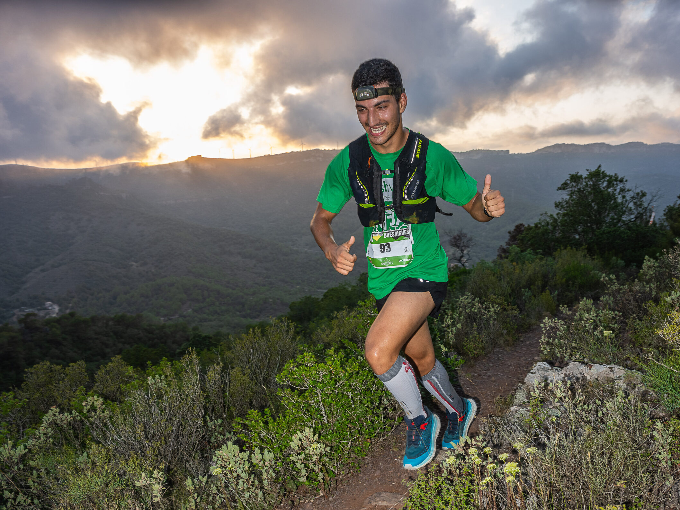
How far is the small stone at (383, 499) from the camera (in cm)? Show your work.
Edges: (363, 500), (403, 499)
Real span ≈ 21.6 cm
Span in pixels = sqrt((403 - 363)^2 + (500 - 499)^2) = 40 px
Focal length ≈ 400 px
Distance from the camera = focal length * real span / span in pixels = 400 * 21.6 / 40 = 216.0 cm
